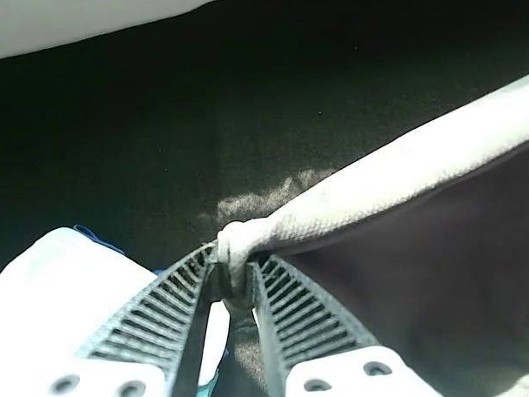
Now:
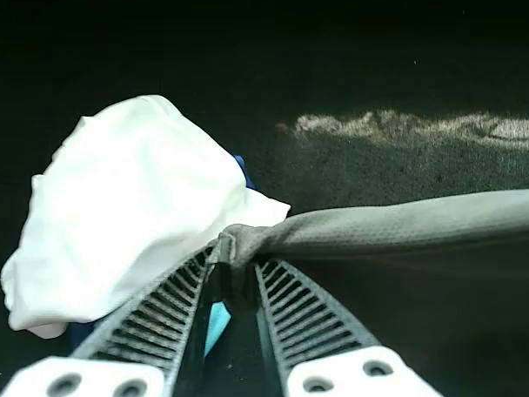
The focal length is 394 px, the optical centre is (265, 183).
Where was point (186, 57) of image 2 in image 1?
[86, 165]
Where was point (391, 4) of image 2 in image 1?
[280, 53]
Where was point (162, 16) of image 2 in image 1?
[49, 126]
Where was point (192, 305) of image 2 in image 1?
on the gripper
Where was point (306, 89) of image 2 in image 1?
[218, 168]
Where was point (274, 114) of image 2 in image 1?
[192, 205]
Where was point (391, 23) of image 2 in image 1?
[285, 73]
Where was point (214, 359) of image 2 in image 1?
out of view
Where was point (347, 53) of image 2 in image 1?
[249, 118]
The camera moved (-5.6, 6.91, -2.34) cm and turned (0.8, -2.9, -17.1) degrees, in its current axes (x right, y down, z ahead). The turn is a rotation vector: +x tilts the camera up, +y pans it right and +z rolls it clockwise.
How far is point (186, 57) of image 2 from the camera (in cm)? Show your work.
In image 1: (86, 165)
Lens distortion: small
Without the rotation = (86, 165) rotated by (-0.8, 2.9, 17.1) degrees = (121, 123)
Parallax in y = 123 - 57 = 66 px
Pixels from centre = 123 - 183 = -60 px
Depth = (focal length * move down - pixels from centre * move ahead) / parallax = (394 * 6.91 - (-60) * (-2.34)) / 66 = (2722.54 - 140.4) / 66 = 2582.14 / 66 = 39.1 cm
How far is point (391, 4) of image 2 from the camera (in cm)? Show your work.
In image 1: (280, 53)
Lens distortion: small
Without the rotation = (280, 53) rotated by (-0.8, 2.9, 17.1) degrees = (336, 71)
Parallax in y = 71 - 4 = 67 px
Pixels from centre = 71 - 183 = -112 px
Depth = (focal length * move down - pixels from centre * move ahead) / parallax = (394 * 6.91 - (-112) * (-2.34)) / 67 = (2722.54 - 262.08) / 67 = 2460.46 / 67 = 36.7 cm
